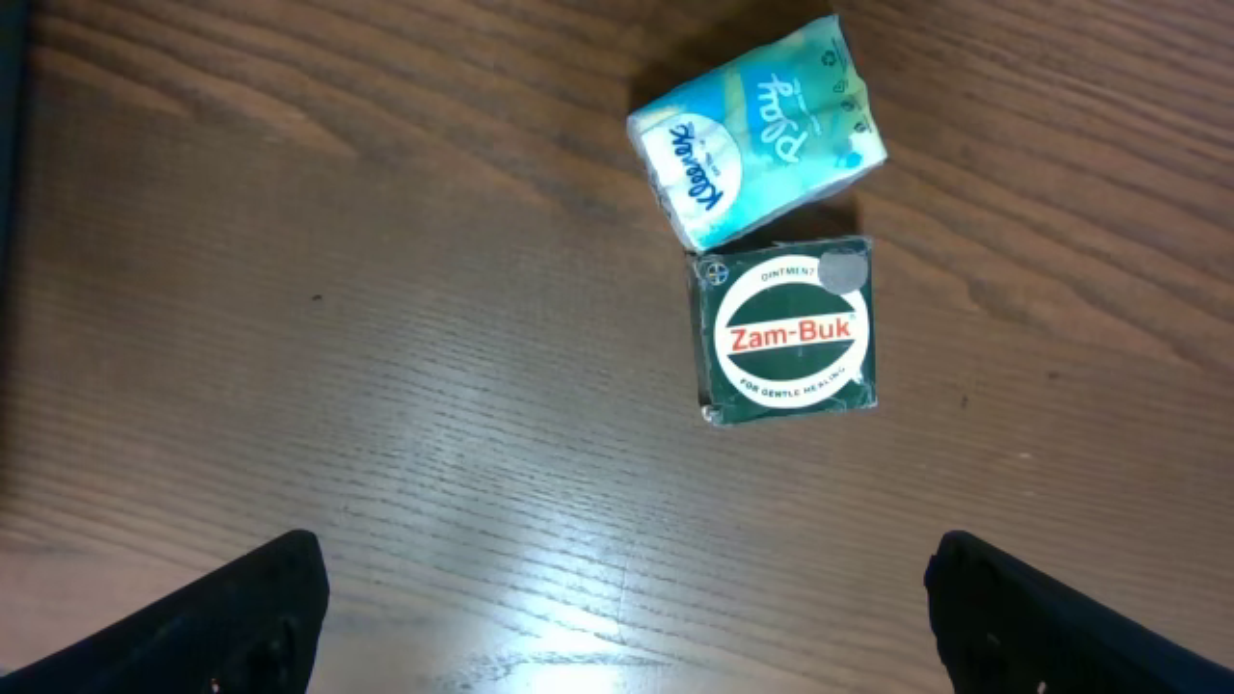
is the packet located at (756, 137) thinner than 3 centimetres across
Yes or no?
no
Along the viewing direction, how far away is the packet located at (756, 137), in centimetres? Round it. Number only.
20
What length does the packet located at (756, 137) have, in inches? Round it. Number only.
3
